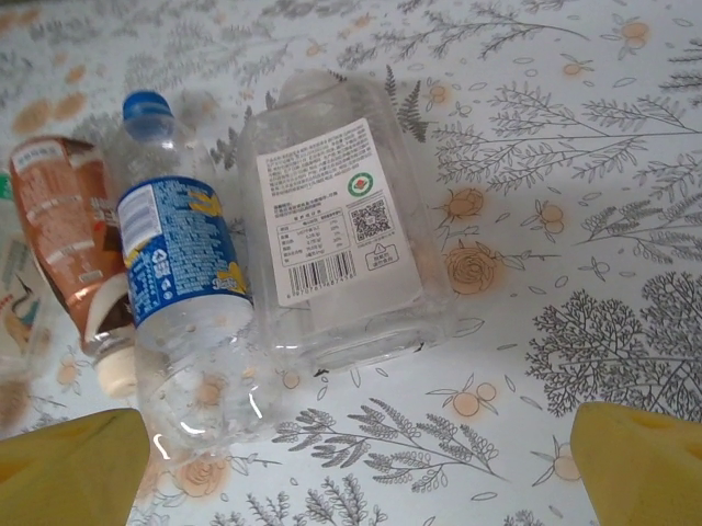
Camera-to-square bottle at (335, 219) range? Answer: Depth: 7.7 inches.
I'd like the distance from the camera to the spot at pixel (370, 105). Answer: Estimated at 8.4 inches.
What's the depth of the spot at pixel (323, 272) in this frame? Answer: Somewhere near 7.3 inches.
Does the spot at pixel (684, 102) sit beyond the 5 inches mark from the camera? (Y/N) Answer: Y
